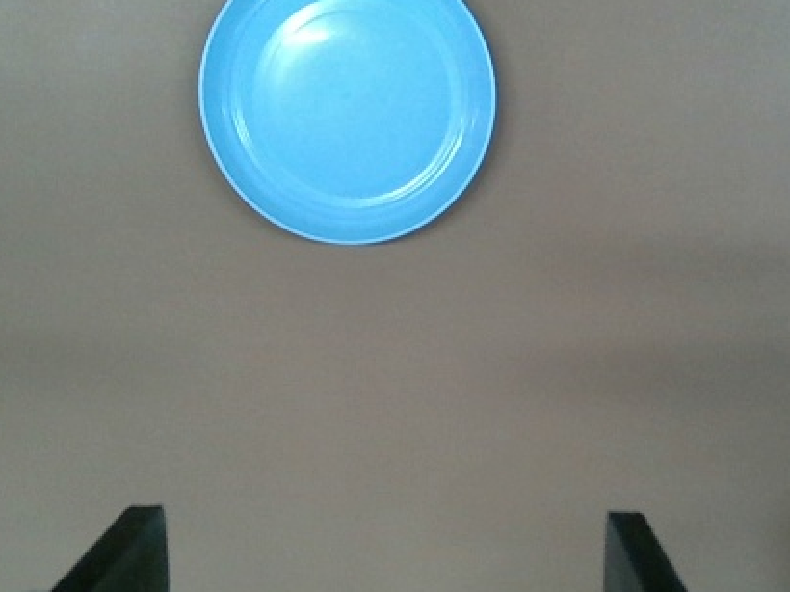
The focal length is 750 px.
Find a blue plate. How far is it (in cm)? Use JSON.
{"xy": [349, 95], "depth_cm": 51.8}
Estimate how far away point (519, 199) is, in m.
0.54
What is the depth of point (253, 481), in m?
0.59
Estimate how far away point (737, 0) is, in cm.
51.2
